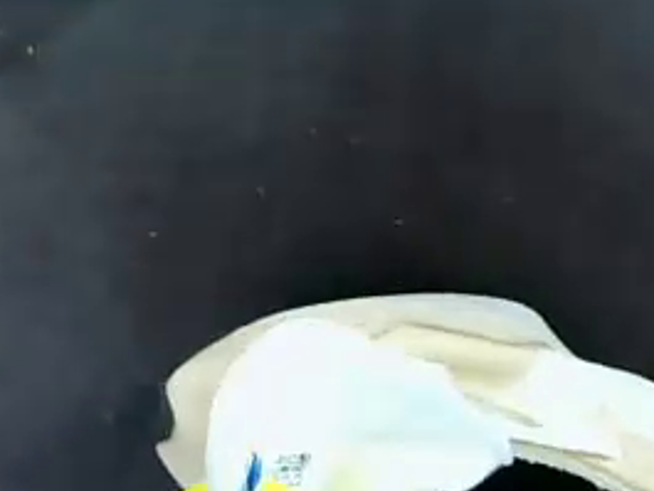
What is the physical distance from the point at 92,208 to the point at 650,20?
28.7cm

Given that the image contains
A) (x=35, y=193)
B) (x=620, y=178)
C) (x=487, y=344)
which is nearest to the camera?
(x=487, y=344)

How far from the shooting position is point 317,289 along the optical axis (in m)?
0.214

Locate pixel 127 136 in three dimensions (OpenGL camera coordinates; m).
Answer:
(-0.091, 0.052, -0.226)

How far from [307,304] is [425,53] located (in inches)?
4.71

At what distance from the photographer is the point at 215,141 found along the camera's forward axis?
0.221 metres

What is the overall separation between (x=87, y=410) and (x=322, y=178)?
15.4 centimetres

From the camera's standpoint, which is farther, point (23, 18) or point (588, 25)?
point (23, 18)

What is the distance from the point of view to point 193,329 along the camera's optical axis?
218 mm

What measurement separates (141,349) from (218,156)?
9.3cm

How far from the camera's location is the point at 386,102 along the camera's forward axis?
21.5 centimetres

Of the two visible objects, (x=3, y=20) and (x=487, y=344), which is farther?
(x=3, y=20)

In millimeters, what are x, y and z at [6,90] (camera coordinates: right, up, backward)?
(-169, 88, -234)

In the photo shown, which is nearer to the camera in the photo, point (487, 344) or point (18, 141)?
point (487, 344)

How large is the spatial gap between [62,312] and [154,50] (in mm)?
134

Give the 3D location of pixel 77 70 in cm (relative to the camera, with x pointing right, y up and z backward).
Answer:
(-12.1, 9.0, -23.0)

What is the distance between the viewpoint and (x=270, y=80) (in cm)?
22.0

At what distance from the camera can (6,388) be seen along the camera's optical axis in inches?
8.95

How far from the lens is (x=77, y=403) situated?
223 mm

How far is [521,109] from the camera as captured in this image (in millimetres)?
209

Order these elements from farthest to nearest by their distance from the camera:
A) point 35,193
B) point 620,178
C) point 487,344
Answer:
point 35,193, point 620,178, point 487,344

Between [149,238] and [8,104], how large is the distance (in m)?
0.116

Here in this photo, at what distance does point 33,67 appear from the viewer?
9.18 inches
